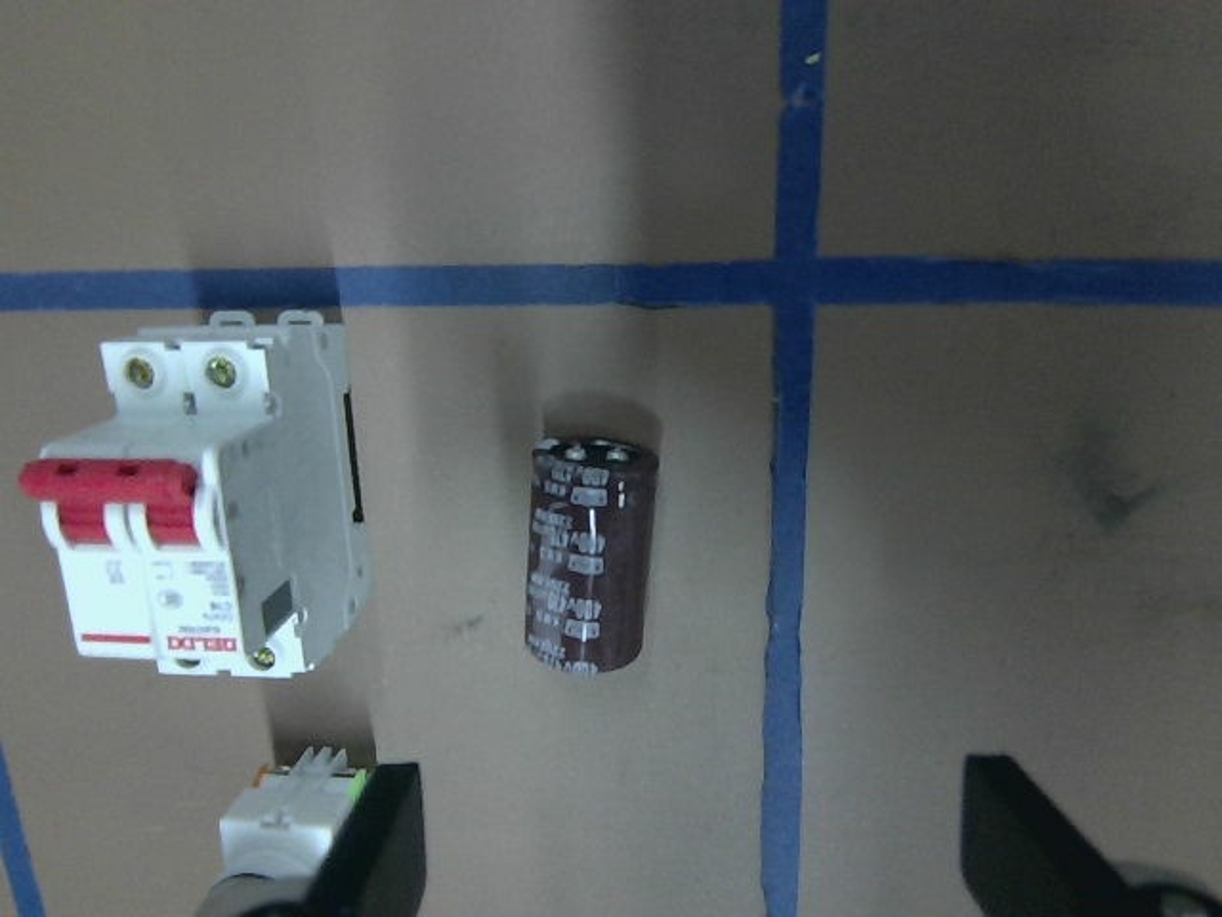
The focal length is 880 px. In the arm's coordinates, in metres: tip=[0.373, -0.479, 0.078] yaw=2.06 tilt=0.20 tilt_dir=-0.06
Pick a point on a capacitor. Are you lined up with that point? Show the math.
Capacitor: pixel (592, 488)
Spot straight below the gripper: (692, 603)
Error right in the image ≈ -0.022 m
Error up in the image ≈ 0.041 m
Image right, in the arm's axes = (cos(yaw), sin(yaw)) = (cos(2.06), sin(2.06)) = (-0.470, 0.883)
Image up, in the arm's axes = (-sin(yaw), cos(yaw)) = (-0.883, -0.470)
Move = error right × image right + error up × image up = -0.022 × (-0.470, 0.883) + 0.041 × (-0.883, -0.470) = (-0.026, -0.039) m
Target = tip + move = (0.373, -0.479) + (-0.026, -0.039) = (0.347, -0.518) m
Length of the move = √((-0.026)² + (-0.039)²) = 0.047 m
Lined up (within 0.02 m)? 0.047 ≥ 0.02, so no
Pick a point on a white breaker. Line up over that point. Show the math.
White breaker: pixel (205, 526)
Spot straight below the gripper: (692, 603)
Error right in the image ≈ -0.089 m
Error up in the image ≈ 0.045 m
Image right, in the arm's axes = (cos(yaw), sin(yaw)) = (cos(2.06), sin(2.06)) = (-0.470, 0.883)
Image up, in the arm's axes = (-sin(yaw), cos(yaw)) = (-0.883, -0.470)
Move = error right × image right + error up × image up = -0.089 × (-0.470, 0.883) + 0.045 × (-0.883, -0.470) = (0.002, -0.100) m
Target = tip + move = (0.373, -0.479) + (0.002, -0.100) = (0.375, -0.579) m
Length of the move = √(0.002² + (-0.100)²) = 0.100 m
Lined up to begin with (within 0.02 m)? 0.100 ≥ 0.02, so no
